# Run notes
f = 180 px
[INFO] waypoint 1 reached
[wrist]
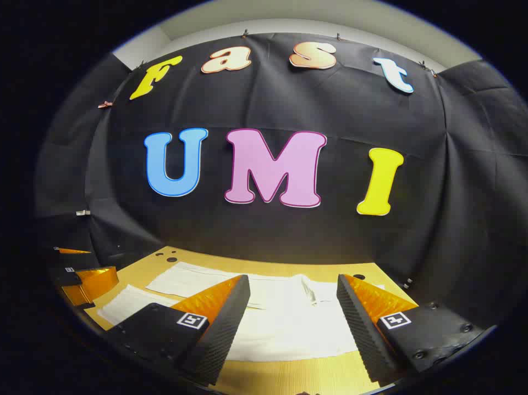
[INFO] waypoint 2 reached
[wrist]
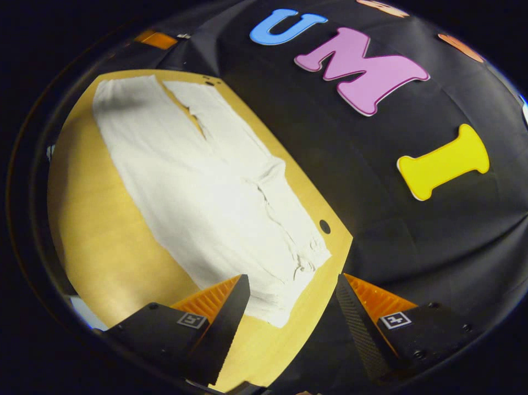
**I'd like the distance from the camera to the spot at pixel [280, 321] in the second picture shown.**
0.229 m

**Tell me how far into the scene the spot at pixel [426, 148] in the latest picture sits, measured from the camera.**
0.307 m

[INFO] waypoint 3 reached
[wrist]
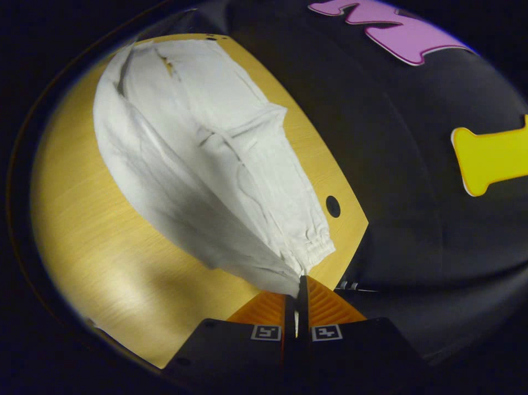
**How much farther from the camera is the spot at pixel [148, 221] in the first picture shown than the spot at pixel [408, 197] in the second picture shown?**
0.298 m

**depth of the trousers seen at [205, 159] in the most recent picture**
0.216 m

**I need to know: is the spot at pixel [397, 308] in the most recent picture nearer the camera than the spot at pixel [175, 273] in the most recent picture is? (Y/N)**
N

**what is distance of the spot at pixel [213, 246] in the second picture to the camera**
0.262 m

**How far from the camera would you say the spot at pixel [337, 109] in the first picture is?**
0.525 m

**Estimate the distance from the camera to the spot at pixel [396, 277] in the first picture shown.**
0.634 m

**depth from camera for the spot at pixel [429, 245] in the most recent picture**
0.316 m

